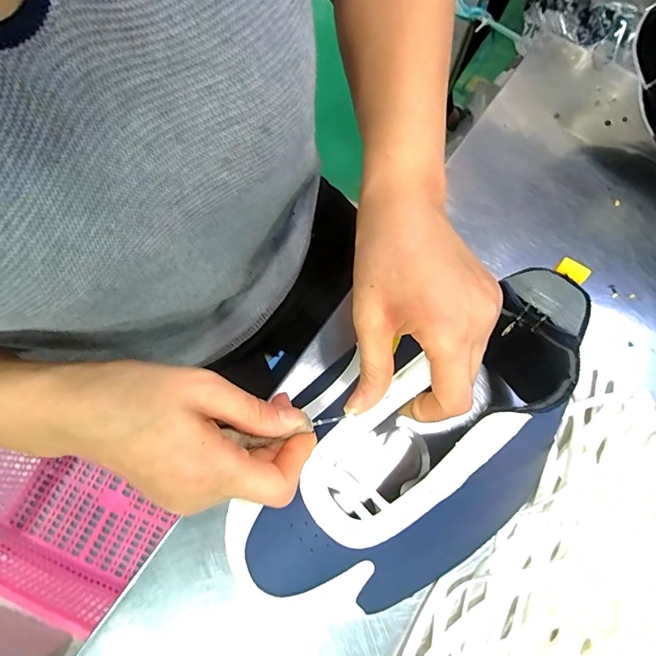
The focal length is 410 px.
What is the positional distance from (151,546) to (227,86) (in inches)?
42.97

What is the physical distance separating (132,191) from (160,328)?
15.4cm

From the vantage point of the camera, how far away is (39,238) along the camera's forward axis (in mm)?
153

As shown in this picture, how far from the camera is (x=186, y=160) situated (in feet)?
0.567

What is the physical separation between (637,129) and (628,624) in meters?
0.417

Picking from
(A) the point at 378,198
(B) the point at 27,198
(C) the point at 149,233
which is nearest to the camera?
(B) the point at 27,198

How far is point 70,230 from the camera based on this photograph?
0.521 feet

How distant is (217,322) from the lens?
1.158ft

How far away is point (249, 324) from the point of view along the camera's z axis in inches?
15.06

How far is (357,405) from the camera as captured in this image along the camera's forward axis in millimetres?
243

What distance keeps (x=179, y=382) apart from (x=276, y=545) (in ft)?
0.372

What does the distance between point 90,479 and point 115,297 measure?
1006mm

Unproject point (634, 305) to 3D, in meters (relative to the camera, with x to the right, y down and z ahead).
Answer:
(0.256, -0.019, 0.342)

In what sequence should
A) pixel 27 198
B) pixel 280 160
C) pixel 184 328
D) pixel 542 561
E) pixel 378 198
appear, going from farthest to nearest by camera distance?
1. pixel 184 328
2. pixel 542 561
3. pixel 378 198
4. pixel 280 160
5. pixel 27 198

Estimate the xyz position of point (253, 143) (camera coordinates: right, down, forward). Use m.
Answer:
(-0.033, -0.082, 0.183)

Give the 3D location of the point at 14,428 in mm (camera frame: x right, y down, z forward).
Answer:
(-153, 49, 200)

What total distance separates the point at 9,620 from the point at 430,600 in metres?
1.038

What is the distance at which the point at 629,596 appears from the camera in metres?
0.253

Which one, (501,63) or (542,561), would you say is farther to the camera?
(501,63)

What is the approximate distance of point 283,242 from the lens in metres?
0.375

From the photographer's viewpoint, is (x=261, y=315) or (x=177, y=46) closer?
(x=177, y=46)

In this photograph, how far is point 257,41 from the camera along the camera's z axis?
0.164 meters

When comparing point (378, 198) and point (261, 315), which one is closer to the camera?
point (378, 198)
